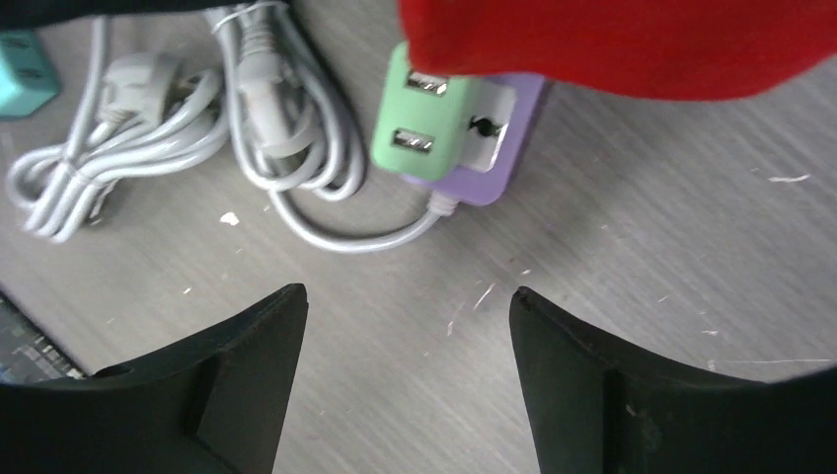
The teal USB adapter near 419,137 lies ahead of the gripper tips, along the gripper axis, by 4 cm.
